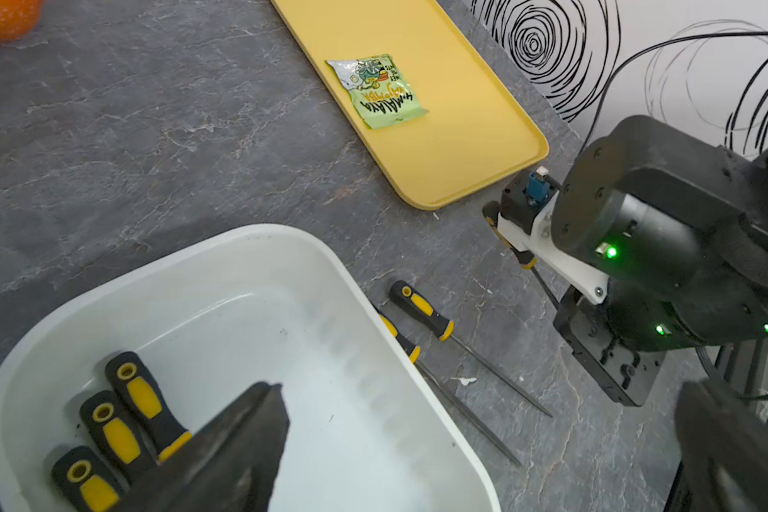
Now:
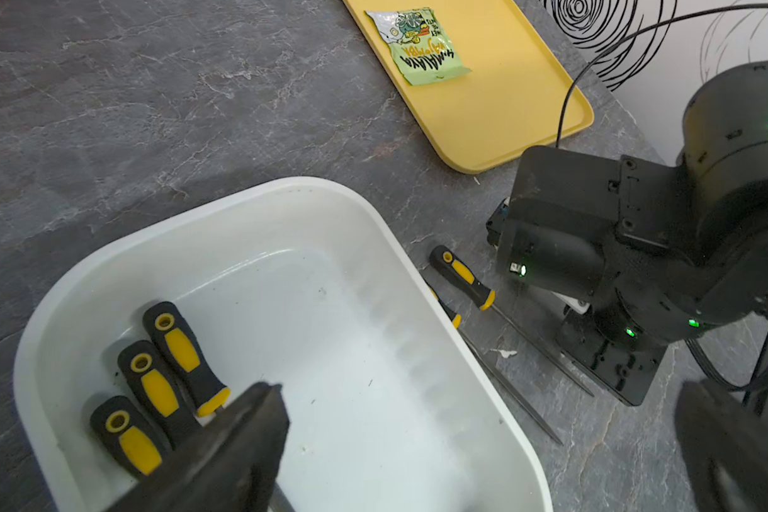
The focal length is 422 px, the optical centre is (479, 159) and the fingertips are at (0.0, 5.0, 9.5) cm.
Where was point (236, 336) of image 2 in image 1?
[198, 381]
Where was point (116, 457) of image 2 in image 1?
[76, 506]
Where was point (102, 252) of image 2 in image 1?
[66, 307]
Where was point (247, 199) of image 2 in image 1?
[208, 248]
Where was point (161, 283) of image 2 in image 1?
[123, 334]
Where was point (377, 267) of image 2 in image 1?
[336, 306]
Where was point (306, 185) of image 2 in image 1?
[265, 232]
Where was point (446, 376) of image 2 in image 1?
[403, 407]
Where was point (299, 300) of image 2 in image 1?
[260, 342]
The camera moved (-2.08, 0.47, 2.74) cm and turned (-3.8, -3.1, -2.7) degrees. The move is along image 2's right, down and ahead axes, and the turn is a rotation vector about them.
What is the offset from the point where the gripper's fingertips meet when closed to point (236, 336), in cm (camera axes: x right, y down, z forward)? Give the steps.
In image 1: (198, 381)
Lens distortion: small
Corrected for the turn = (198, 381) rotated by (3.8, 3.1, 2.7) degrees = (229, 328)
Disparity in y = 328 - 336 = -8 px, too small to triangulate
Depth by eye ≈ 24.8 cm
Right of the camera ≈ -14.3 cm
Down from the camera ≈ 9.7 cm
From the fingertips = (right, down, depth) - fingertips = (-14.3, 9.7, 24.8) - (0.0, 5.0, 9.5) = (-14.3, 4.7, 15.3) cm
Between the fingers? no
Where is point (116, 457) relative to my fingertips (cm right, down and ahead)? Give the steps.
In image 1: (76, 506)
Lens distortion: small, but non-square pixels can throw off triangulation
Depth by eye ≈ 19.1 cm
Right of the camera ≈ -16.5 cm
Down from the camera ≈ 12.7 cm
From the fingertips = (right, down, depth) - fingertips = (-16.5, 12.7, 19.1) - (0.0, 5.0, 9.5) = (-16.5, 7.7, 9.6) cm
Between the fingers? no
